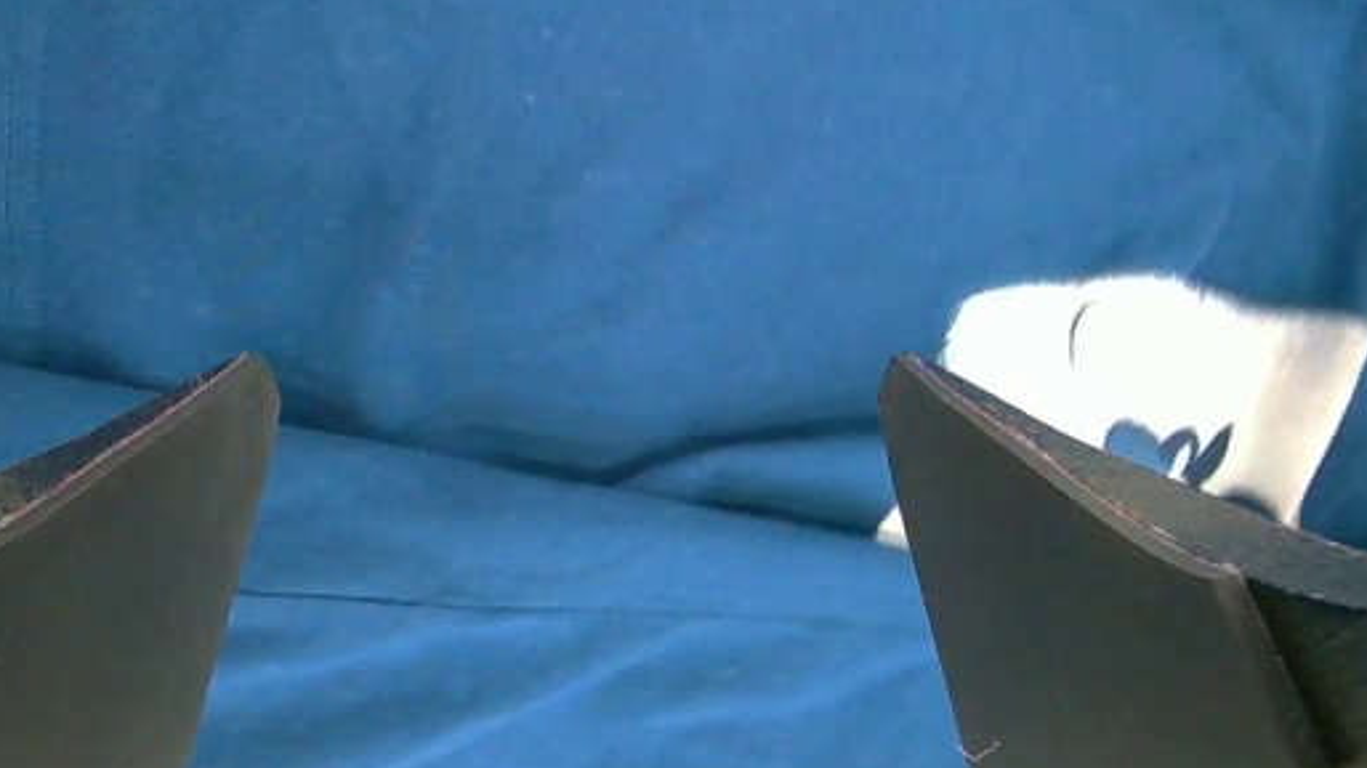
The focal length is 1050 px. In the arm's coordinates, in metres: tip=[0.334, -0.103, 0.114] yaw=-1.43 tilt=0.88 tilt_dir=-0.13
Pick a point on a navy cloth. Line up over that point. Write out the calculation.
Navy cloth: pixel (453, 25)
Where the gripper would land: (432, 302)
Gap right in the picture ~ 0.006 m
Gap up in the picture ~ 0.065 m
Picture right, in the arm's axes = (cos(yaw), sin(yaw)) = (cos(-1.43), sin(-1.43)) = (0.140, -0.990)
Picture up, in the arm's axes = (-sin(yaw), cos(yaw)) = (0.990, 0.140)
Move = gap right * picture right + gap up * picture up = 0.006 * (0.140, -0.990) + 0.065 * (0.990, 0.140) = (0.065, 0.003) m
Goal = tip + move = (0.334, -0.103) + (0.065, 0.003) = (0.399, -0.100) m
Distance to move = sqrt(0.065**2 + 0.003**2) = 0.065 m
Lined up before the move (within 0.02 m)? 0.065 >= 0.02, so no
